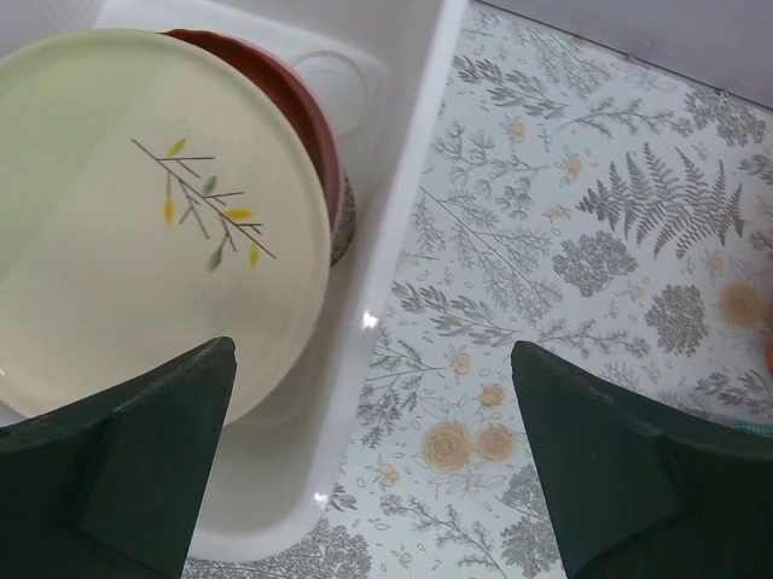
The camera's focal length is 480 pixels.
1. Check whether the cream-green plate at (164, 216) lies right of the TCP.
no
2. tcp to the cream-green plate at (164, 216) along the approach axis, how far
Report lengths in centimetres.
Around 10.1 centimetres to go.
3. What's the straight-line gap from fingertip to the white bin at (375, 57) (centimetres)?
I estimate 29.4 centimetres.
